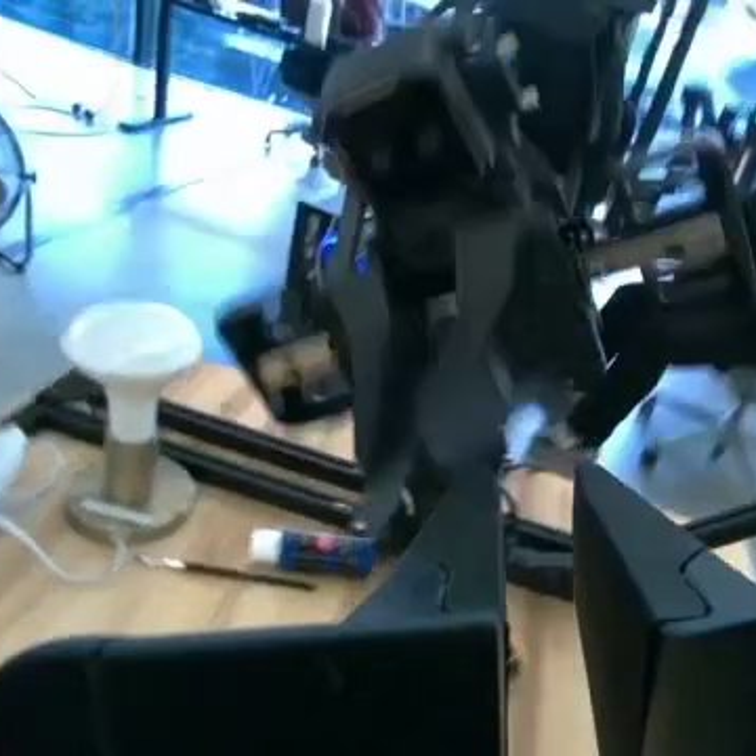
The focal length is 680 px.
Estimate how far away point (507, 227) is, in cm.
19.8
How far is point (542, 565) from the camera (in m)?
0.619
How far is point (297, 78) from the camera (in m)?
3.564
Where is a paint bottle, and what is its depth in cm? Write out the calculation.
Pixel: (297, 553)
Endpoints: (250, 547), (377, 558)
Size in pixels = √((377 - 250)² + (558 - 547)²) = 127 px
True size ≈ 10.3 cm
Distance from the camera = focal length · true size / size in pixels = 680 · 10.3 / 127 = 55.1 cm
